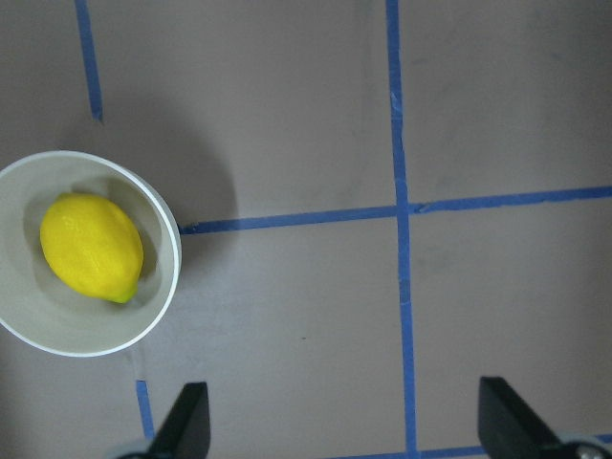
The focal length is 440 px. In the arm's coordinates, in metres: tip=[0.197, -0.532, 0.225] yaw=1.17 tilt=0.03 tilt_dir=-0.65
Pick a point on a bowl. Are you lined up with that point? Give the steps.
Bowl: pixel (64, 322)
Where the gripper would land: (325, 263)
Offset right in the picture: about -0.208 m
Offset up in the picture: about -0.037 m
Picture right, in the arm's axes = (cos(yaw), sin(yaw)) = (cos(1.17), sin(1.17)) = (0.390, 0.921)
Picture up, in the arm's axes = (-sin(yaw), cos(yaw)) = (-0.921, 0.390)
Move = offset right * picture right + offset up * picture up = -0.208 * (0.390, 0.921) + (-0.037) * (-0.921, 0.390) = (-0.047, -0.206) m
Goal = tip + move = (0.197, -0.532) + (-0.047, -0.206) = (0.150, -0.738) m
Length of the move = sqrt((-0.047)^2 + (-0.206)^2) = 0.211 m
Lined up (within 0.02 m)? 0.211 >= 0.02, so no
